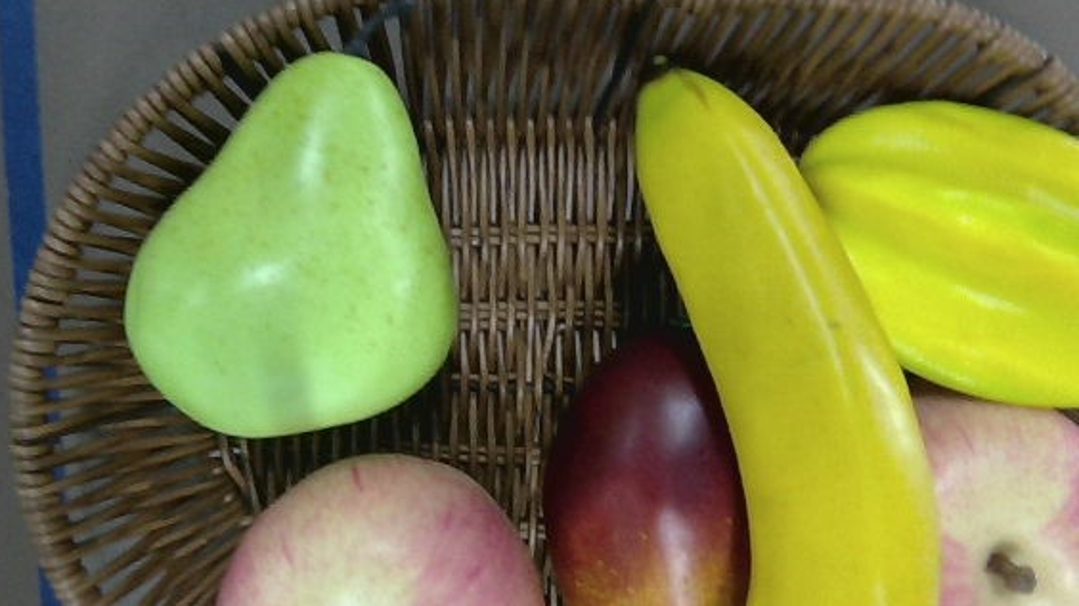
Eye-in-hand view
### Could you tell me how far apart the red mango at <643, 496> and the pear at <289, 306> really are, in cm?
9.2

### width of the pear, in cm?
7.1

### So how far away from us is the wicker basket in this picture, in cm?
22.6

### Camera-to-red mango range, in cm?
20.6

